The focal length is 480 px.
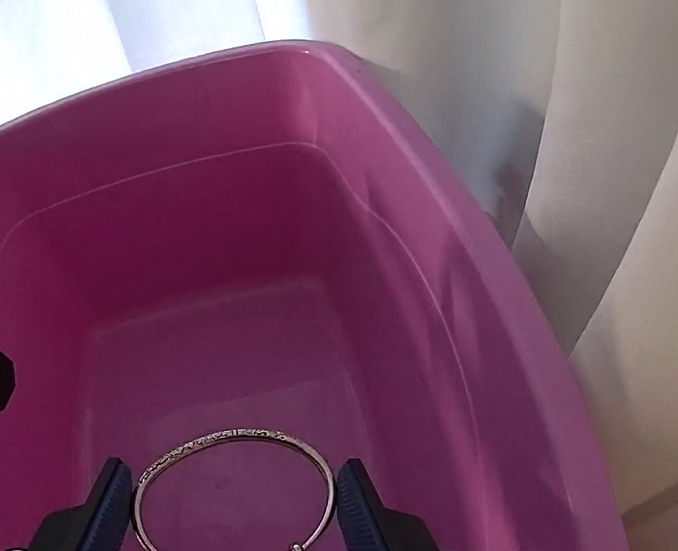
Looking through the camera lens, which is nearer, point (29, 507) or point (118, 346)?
point (29, 507)

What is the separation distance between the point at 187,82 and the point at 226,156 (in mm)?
57

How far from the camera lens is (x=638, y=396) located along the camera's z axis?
10.5 cm

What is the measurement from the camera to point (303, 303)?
1.200 ft

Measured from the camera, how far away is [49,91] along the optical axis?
0.288 meters

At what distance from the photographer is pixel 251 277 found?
36.9cm

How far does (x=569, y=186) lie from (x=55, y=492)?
0.315 meters

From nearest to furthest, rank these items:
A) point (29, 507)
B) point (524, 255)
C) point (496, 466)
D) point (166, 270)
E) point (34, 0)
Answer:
1. point (496, 466)
2. point (524, 255)
3. point (29, 507)
4. point (34, 0)
5. point (166, 270)

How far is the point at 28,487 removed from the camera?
21.3 centimetres

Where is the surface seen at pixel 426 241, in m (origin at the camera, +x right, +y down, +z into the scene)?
(0.034, -0.014, 0.181)

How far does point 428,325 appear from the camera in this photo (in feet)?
0.629

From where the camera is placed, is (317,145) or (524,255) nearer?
(524,255)

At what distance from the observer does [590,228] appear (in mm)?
136

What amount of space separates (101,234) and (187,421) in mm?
144

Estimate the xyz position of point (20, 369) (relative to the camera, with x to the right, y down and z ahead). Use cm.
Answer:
(-19.4, 5.2, 24.2)

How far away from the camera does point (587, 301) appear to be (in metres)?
0.147

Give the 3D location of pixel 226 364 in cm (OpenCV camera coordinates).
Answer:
(-8.1, 6.4, 33.3)

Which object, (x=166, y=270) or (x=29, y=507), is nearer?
(x=29, y=507)

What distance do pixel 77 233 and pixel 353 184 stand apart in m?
0.189

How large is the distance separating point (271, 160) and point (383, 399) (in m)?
0.165

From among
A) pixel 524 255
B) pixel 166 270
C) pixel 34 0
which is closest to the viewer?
pixel 524 255

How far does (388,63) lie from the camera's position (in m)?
0.236

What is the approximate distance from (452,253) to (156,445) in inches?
9.42
